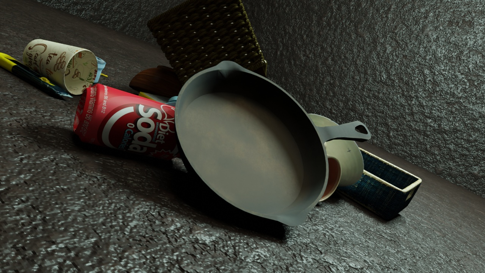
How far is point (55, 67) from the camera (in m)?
0.586
